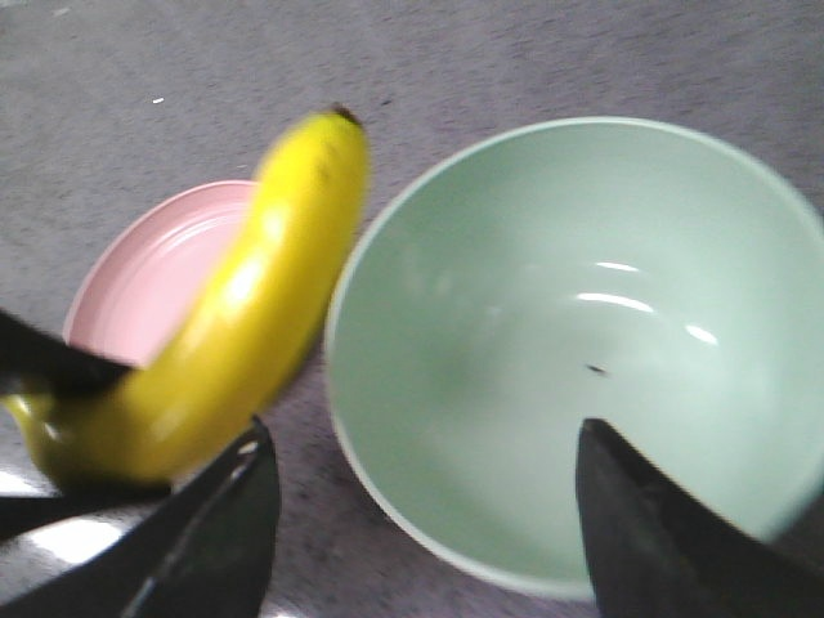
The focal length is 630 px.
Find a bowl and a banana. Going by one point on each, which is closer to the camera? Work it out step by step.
Bowl: at (619, 271), depth ≈ 32.3 cm
Banana: at (144, 431), depth ≈ 21.4 cm
Compare the depths: 21.4 < 32.3
Answer: banana
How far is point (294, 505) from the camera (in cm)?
34.7
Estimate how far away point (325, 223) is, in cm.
20.3
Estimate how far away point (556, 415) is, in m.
0.306
